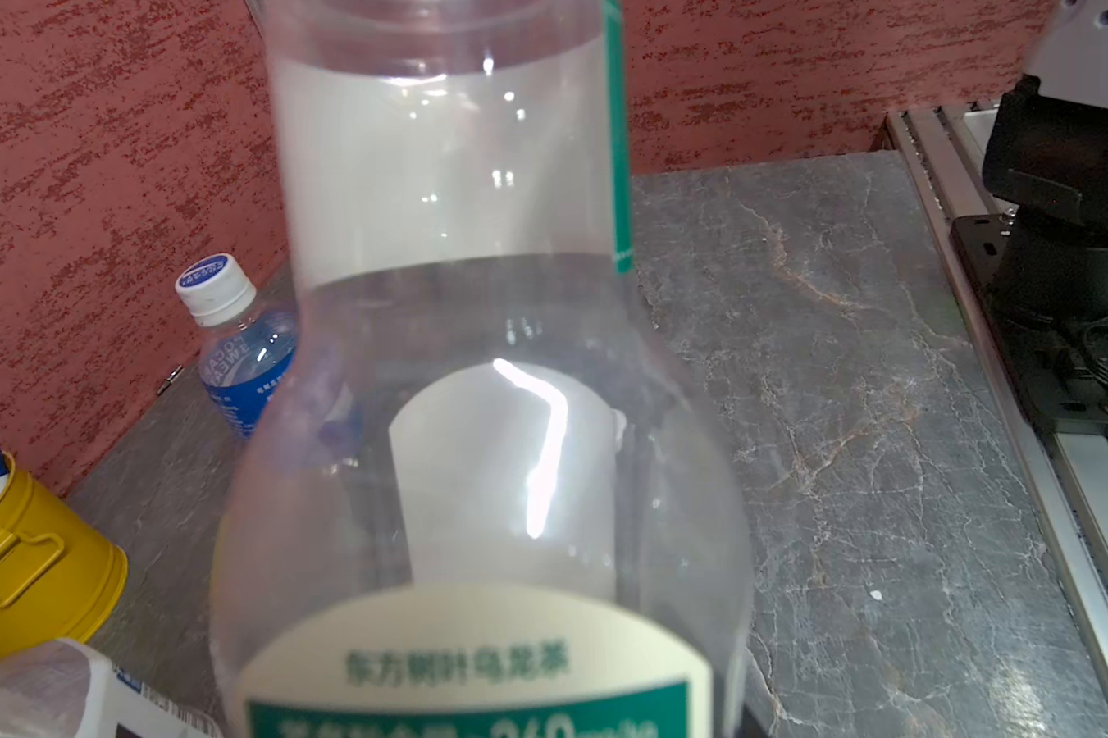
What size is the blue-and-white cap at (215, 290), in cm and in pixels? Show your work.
Actual span ≈ 3.4 cm
Edge pixels: (197, 262), (236, 321)
Span in pixels = √((236 − 197)² + (321 − 262)²) = 71 px
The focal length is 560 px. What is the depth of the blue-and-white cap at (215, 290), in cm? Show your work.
Depth = focal length × actual span / span in pixels = 560 × 3.4 / 71 = 26.8 cm
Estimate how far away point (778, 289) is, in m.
0.462
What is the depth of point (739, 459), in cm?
35.6
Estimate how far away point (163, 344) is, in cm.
63.0
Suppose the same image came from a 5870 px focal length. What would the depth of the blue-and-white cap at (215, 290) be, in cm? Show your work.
Depth = focal length × actual span / span in pixels = 5870 × 3.4 / 71 = 281.1 cm
